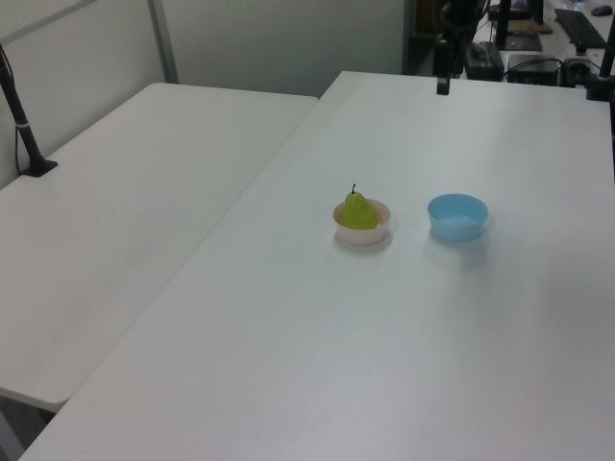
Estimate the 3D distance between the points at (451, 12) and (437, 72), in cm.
9.7
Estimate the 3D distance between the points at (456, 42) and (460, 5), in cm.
6.8
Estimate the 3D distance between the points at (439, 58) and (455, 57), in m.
0.04
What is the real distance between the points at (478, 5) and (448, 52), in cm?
9.1
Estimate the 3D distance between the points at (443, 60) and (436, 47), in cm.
2.3
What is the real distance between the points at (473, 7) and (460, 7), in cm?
2.3
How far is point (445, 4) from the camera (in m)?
0.95
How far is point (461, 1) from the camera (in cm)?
94.2
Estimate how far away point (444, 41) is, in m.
0.96
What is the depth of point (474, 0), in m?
0.94
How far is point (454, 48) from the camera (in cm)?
99.2
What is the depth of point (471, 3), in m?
0.94
